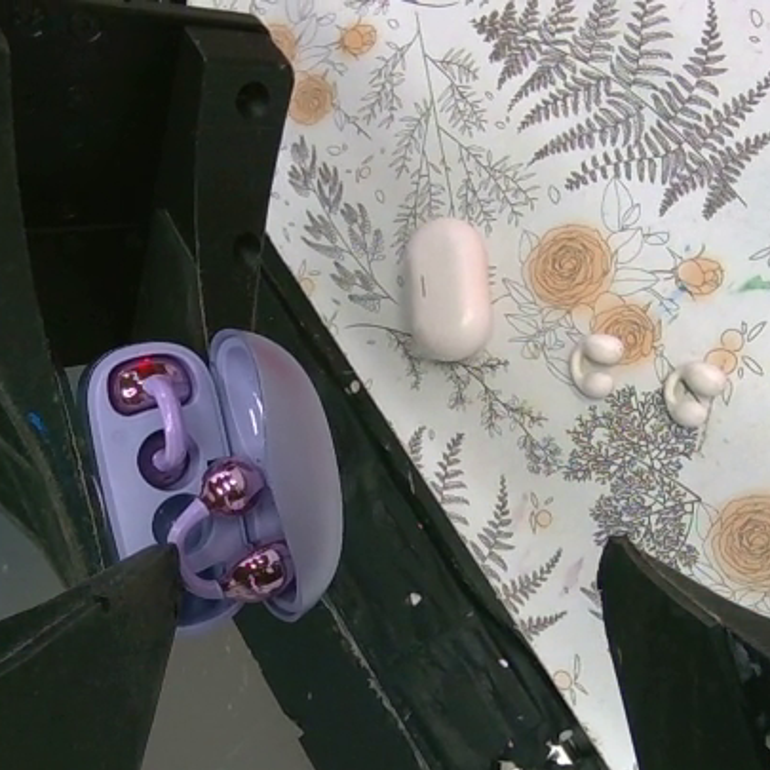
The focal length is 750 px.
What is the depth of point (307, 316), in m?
0.40
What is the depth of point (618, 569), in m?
0.14
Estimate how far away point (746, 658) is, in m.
0.09
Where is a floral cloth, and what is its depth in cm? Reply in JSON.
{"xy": [759, 191], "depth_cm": 31.5}
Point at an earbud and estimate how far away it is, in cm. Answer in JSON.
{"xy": [601, 350], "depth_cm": 32.4}
